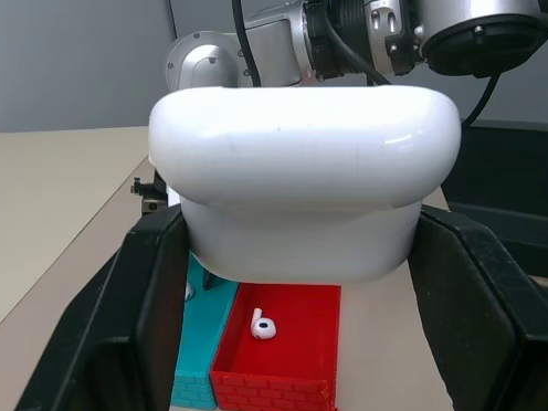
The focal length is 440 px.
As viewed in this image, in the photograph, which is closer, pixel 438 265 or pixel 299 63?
pixel 438 265

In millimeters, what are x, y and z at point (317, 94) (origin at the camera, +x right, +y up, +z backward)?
(8, 19, -76)

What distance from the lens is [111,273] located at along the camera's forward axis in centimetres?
7.0

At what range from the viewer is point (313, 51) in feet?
0.949

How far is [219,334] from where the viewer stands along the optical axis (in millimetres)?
271

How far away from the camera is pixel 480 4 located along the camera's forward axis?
237 millimetres

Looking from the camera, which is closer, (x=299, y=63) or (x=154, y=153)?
(x=154, y=153)

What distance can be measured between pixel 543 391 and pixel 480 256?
0.83 inches

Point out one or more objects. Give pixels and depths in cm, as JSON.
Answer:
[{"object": "case", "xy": [303, 179], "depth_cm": 7.4}]

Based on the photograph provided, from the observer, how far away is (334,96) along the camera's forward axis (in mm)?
75

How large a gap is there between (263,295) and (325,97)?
26.8 cm

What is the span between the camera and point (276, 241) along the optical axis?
0.091 metres

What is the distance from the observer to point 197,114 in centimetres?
7.5

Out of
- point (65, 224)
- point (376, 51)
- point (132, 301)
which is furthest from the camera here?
point (65, 224)

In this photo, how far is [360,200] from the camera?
7.6 centimetres

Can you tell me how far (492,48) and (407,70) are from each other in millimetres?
58

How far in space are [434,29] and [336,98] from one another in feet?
0.709

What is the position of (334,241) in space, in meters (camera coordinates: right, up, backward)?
(0.012, -0.007, -0.090)
